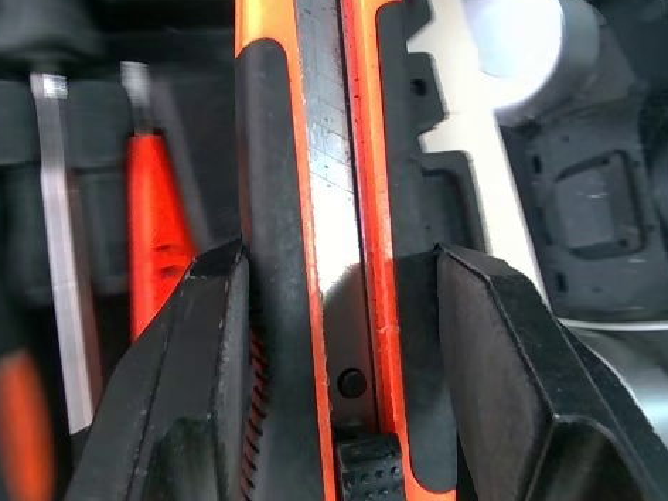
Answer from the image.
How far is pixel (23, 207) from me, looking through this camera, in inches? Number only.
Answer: 4.5
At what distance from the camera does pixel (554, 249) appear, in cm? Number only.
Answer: 35.8
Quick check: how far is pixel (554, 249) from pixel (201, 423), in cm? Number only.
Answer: 33.3
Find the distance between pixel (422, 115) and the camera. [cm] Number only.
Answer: 12.0
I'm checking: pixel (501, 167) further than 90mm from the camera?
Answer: yes
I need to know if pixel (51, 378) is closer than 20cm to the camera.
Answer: yes
